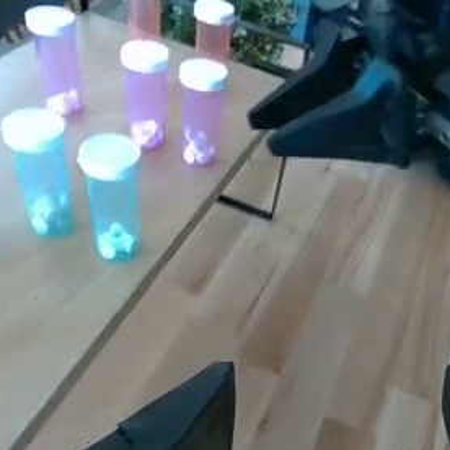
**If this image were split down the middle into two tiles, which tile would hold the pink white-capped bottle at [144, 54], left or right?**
Left

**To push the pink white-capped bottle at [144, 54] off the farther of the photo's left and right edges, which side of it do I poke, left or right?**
Left

